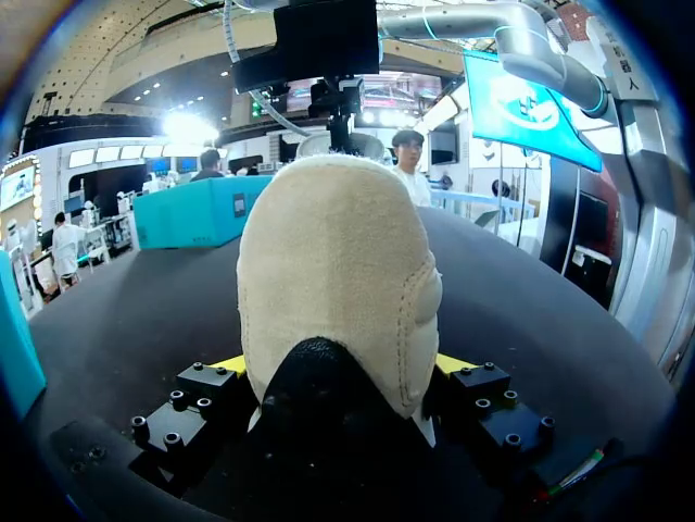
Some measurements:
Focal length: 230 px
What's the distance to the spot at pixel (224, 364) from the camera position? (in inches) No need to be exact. 3in
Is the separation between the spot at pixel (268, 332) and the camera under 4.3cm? No
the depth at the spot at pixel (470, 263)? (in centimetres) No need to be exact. 32cm
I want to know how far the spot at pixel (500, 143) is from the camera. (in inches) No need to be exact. 39in
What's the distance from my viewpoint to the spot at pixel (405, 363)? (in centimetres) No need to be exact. 6cm
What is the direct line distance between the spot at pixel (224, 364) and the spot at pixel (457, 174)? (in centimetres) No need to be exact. 574cm
